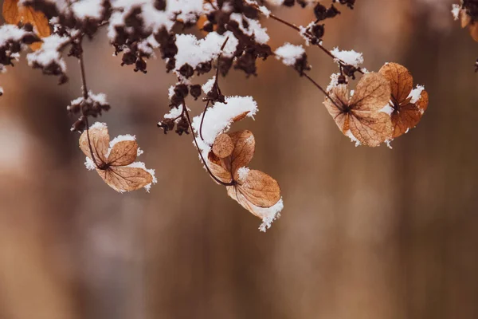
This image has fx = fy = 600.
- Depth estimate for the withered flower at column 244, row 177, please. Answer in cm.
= 17.6
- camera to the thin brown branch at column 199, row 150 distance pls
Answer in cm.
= 17.3
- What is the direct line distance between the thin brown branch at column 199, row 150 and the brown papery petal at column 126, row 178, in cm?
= 2.5
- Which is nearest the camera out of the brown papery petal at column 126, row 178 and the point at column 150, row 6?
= point at column 150, row 6
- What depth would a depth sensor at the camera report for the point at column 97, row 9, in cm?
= 15.4
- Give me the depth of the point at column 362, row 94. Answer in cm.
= 16.5
